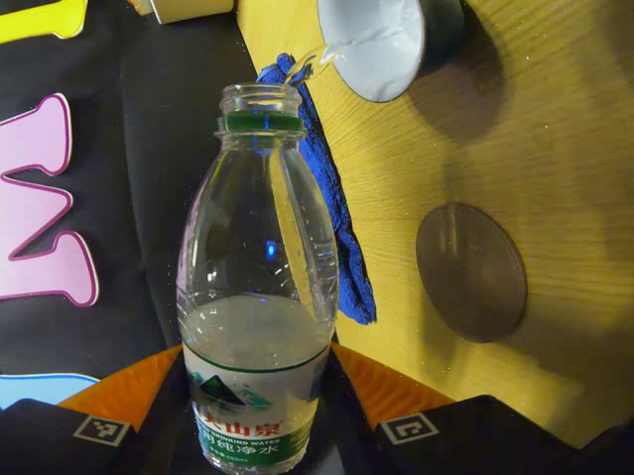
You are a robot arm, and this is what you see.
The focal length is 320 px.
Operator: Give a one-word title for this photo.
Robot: Pouring
Operator: What is the true 3D distance from the round brown coaster at (469,271) to the spot at (172,0)? Answer in inches. Roughly is fine. Spell it out.
Robot: Twenty-three inches.
Operator: The spot at (172,0): how much farther than the spot at (428,127)? Answer in inches. Roughly is fine. Spell it out.
Robot: Six inches.
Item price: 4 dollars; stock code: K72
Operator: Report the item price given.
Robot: 4 dollars
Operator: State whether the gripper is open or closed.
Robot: The gripper is closed around a bottle.
Operator: How far do you reckon the spot at (63,272) is from the spot at (149,144)? Answer in inches. Roughly is fine. Spell it out.
Robot: Nine inches.
Operator: Camera-to-spot at (63,272) range? Answer in inches. Roughly is fine. Spell it out.
Robot: Twelve inches.
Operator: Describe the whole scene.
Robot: A gripper with black and orange fingers holds a clear plastic bottle partly filled with liquid, while water pours between the bottle and a cup. A yellowish wood-look surface with a round brown disc and a blue cloth is on the right. On the left is a dark surface with colourful shapes, including a large pink letter.
